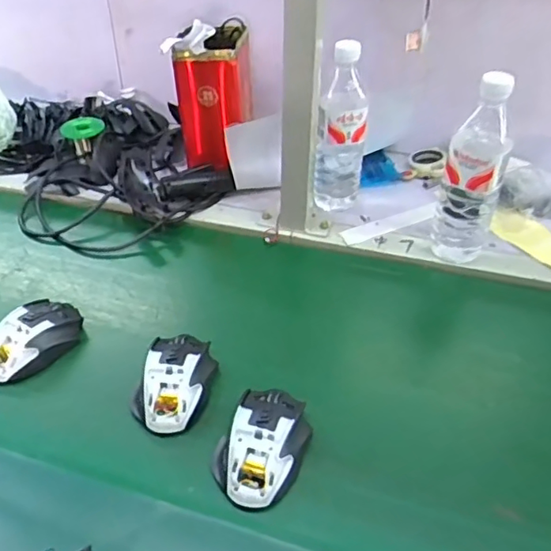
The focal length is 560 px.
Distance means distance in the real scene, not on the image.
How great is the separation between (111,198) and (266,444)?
46.5 centimetres

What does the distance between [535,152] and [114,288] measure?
0.783 m

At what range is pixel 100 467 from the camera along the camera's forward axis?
499 mm

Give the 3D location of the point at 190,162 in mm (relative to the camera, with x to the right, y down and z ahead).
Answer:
(-133, -177, 879)

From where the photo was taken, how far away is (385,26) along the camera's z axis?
86.3 cm

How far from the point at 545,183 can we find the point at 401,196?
19.0 cm

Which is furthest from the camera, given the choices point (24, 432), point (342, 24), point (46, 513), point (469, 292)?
point (342, 24)

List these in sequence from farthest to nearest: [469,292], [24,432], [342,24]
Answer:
[342,24] → [469,292] → [24,432]

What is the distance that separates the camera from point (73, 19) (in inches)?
38.83

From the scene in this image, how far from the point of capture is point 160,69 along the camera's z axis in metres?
0.992

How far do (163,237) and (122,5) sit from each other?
0.440 metres

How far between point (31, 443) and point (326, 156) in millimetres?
508

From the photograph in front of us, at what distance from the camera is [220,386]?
58.6 cm

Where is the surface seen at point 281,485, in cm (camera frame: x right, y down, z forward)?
(0.4, 17.8, 47.8)

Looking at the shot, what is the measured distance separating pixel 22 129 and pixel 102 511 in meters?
0.767

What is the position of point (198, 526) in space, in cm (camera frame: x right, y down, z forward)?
(-6.3, 20.5, 45.9)

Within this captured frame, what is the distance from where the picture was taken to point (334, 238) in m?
0.774

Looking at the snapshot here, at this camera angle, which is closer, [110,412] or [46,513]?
[46,513]

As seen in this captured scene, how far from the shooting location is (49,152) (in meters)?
0.885

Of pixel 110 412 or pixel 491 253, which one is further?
pixel 491 253

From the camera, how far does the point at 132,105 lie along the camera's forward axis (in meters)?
0.968

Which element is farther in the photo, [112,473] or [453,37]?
[453,37]

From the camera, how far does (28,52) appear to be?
1060 millimetres
